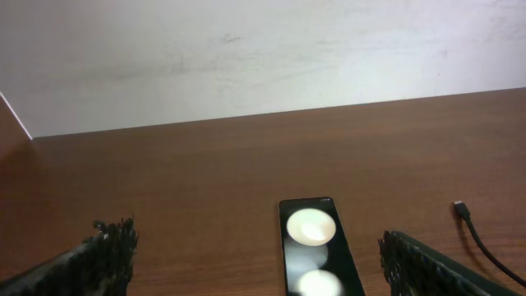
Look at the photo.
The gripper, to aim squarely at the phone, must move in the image down.
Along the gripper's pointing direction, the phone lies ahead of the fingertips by 12.3 centimeters.
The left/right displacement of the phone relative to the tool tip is 5.7 centimeters to the right.
